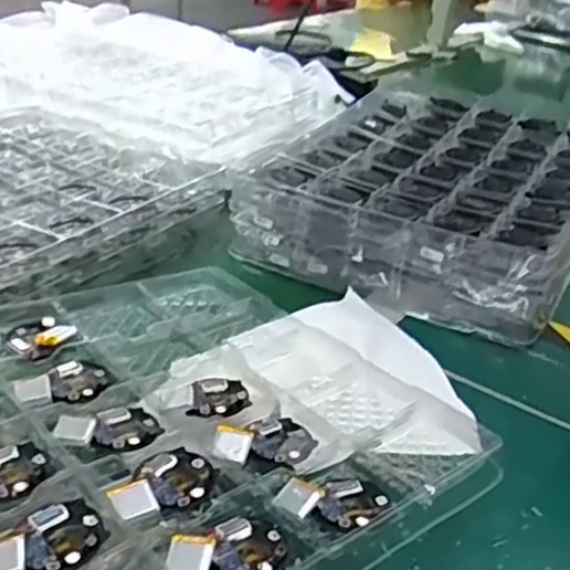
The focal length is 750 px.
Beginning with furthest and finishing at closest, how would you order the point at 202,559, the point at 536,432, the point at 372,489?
1. the point at 536,432
2. the point at 372,489
3. the point at 202,559

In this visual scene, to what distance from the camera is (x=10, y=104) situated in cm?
95.3

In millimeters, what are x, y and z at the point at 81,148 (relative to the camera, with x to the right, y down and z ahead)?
(-224, -148, 848)

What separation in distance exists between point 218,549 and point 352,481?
0.095m

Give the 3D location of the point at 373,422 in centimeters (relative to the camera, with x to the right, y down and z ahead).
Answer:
(5.8, 8.9, 47.8)

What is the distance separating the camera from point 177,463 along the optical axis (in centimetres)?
40.6

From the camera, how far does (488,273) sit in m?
0.628

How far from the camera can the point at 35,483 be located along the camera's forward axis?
384 mm

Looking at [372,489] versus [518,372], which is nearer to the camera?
[372,489]

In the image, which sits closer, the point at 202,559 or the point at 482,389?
the point at 202,559

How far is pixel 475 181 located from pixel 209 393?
43.5 cm

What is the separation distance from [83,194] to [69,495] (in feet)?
1.371

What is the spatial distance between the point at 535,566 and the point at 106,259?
448mm

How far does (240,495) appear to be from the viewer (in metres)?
0.394

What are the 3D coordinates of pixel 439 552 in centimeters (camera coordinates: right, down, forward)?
(9.2, 15.9, 43.0)

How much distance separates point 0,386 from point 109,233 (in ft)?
0.846

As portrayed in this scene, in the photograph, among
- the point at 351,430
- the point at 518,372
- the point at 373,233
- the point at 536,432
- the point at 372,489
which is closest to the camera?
the point at 372,489

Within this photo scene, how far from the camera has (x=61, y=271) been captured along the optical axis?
0.648 meters

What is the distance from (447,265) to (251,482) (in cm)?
31.0

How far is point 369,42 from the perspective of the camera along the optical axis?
155.1 centimetres

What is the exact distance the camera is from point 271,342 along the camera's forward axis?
1.807 feet

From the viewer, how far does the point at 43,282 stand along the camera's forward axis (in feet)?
2.081

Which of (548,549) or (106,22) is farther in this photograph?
(106,22)
